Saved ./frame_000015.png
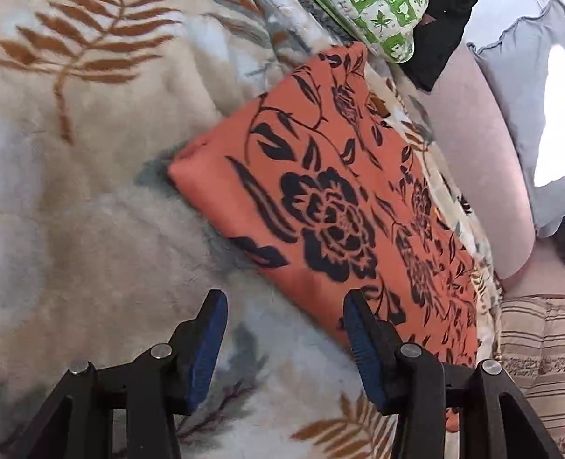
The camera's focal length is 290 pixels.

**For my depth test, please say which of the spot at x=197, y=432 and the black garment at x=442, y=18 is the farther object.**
The black garment at x=442, y=18

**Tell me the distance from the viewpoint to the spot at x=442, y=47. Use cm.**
39cm

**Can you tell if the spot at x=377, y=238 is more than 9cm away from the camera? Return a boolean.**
True

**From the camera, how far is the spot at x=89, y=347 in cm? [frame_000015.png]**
9cm

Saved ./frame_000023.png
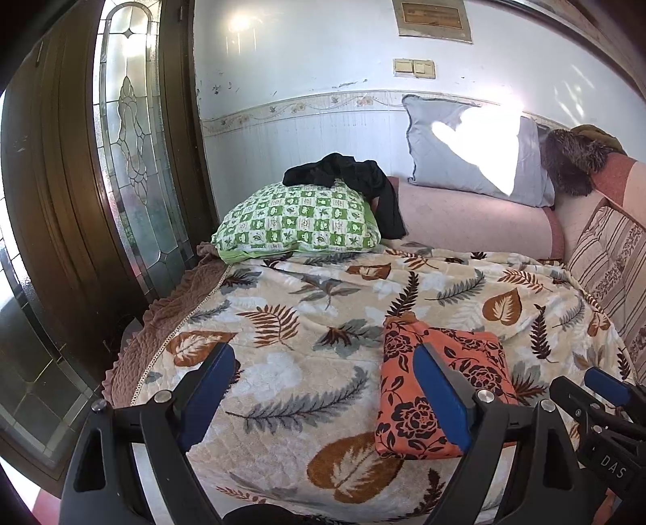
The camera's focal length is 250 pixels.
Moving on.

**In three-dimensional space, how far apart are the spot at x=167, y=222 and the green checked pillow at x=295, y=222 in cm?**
68cm

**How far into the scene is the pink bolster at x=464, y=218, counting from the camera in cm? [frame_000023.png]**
72cm

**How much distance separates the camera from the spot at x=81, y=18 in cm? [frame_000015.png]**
11cm

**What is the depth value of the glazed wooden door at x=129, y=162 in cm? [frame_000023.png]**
69cm

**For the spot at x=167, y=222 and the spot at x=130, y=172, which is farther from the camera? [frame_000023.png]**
The spot at x=167, y=222

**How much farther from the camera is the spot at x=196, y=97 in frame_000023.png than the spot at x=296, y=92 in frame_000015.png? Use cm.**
70cm

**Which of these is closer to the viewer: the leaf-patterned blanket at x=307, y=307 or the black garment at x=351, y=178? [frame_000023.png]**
The leaf-patterned blanket

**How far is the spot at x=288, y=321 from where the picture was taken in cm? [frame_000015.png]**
16cm

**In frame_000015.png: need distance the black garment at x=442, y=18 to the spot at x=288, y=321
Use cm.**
59cm

